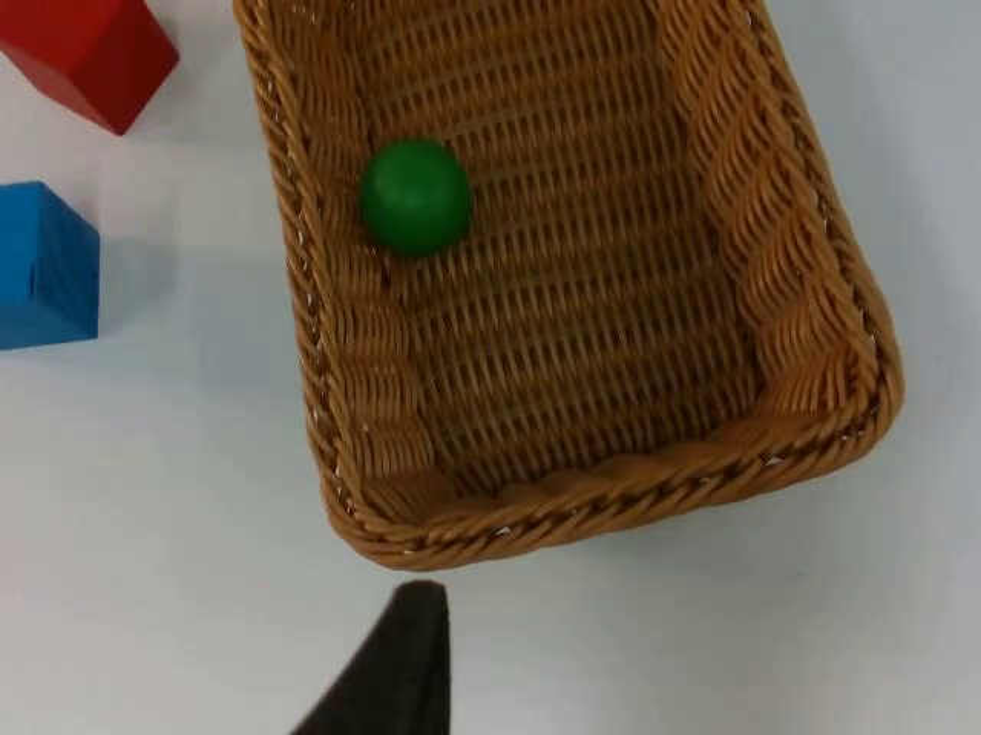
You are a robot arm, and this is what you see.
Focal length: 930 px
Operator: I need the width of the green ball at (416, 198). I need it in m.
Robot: 0.043 meters
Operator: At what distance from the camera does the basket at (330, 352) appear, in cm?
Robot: 31.6 centimeters
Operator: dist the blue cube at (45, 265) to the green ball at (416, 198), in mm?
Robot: 146 millimeters
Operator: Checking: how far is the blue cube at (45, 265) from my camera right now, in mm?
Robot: 361 millimeters
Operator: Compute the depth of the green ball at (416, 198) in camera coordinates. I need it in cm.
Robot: 34.6 centimeters
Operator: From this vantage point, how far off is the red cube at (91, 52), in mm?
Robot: 380 millimeters
